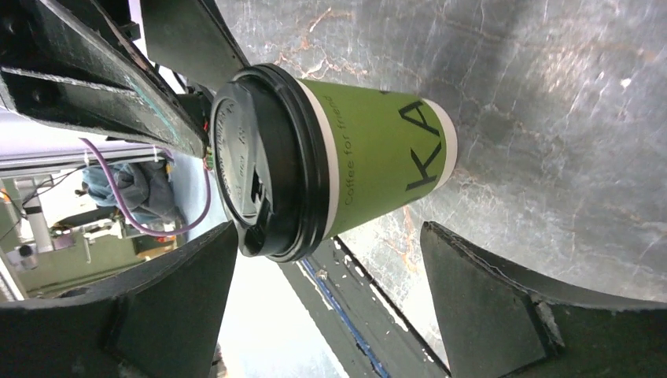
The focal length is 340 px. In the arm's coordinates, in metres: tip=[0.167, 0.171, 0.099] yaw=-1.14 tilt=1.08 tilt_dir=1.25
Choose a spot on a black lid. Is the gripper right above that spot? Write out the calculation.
Black lid: pixel (271, 171)
Going straight down, the gripper lands at: (328, 228)
Offset right in the image ≈ 0.004 m
Offset up in the image ≈ 0.029 m
Image right, in the arm's axes = (cos(yaw), sin(yaw)) = (cos(-1.14), sin(-1.14)) = (0.418, -0.909)
Image up, in the arm's axes = (-sin(yaw), cos(yaw)) = (0.909, 0.418)
Move = offset right × image right + offset up × image up = 0.004 × (0.418, -0.909) + 0.029 × (0.909, 0.418) = (0.028, 0.008) m
New position = tip + move = (0.167, 0.171) + (0.028, 0.008) = (0.195, 0.179) m
Distance to move = √(0.028² + 0.008²) = 0.029 m
Lined up (within 0.02 m)? 0.029 ≥ 0.02, so no
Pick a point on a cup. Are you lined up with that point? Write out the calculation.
Cup: pixel (334, 151)
Going straight down, the gripper lands at: (328, 228)
Offset right in the image ≈ 0.007 m
Offset up in the image ≈ 0.034 m
Image right, in the arm's axes = (cos(yaw), sin(yaw)) = (cos(-1.14), sin(-1.14)) = (0.418, -0.909)
Image up, in the arm's axes = (-sin(yaw), cos(yaw)) = (0.909, 0.418)
Move = offset right × image right + offset up × image up = 0.007 × (0.418, -0.909) + 0.034 × (0.909, 0.418) = (0.034, 0.008) m
New position = tip + move = (0.167, 0.171) + (0.034, 0.008) = (0.201, 0.179) m
Distance to move = √(0.034² + 0.008²) = 0.035 m
Lined up (within 0.02 m)? 0.035 ≥ 0.02, so no
